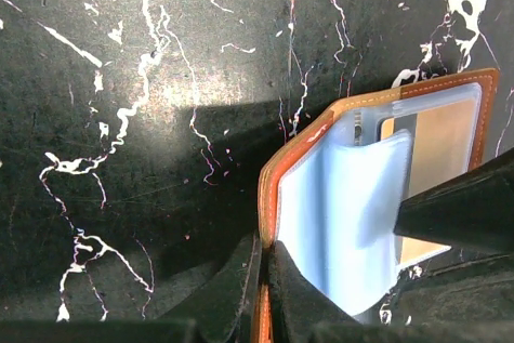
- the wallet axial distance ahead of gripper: 4.0 centimetres.
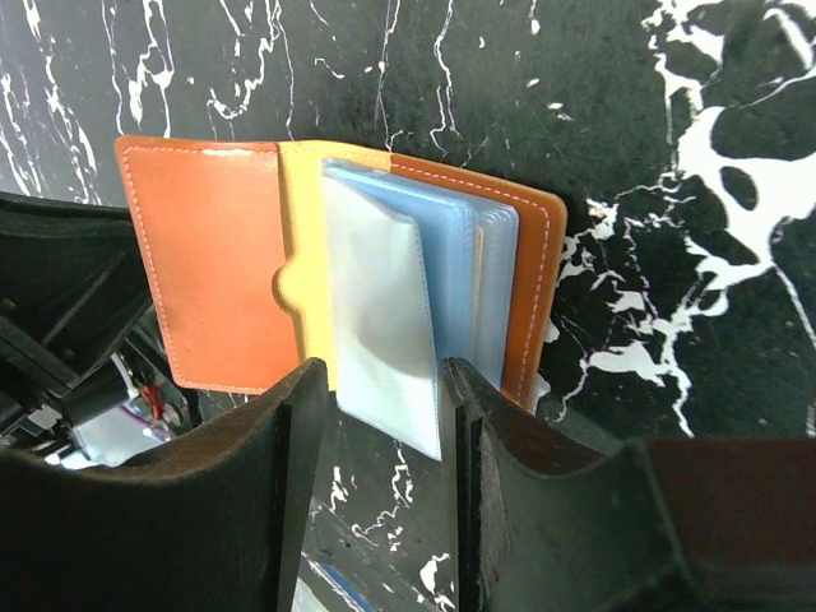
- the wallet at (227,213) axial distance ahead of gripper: 5.2 centimetres.
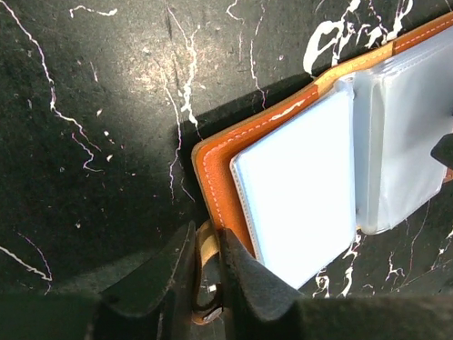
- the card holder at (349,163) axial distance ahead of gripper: 3.2 centimetres.
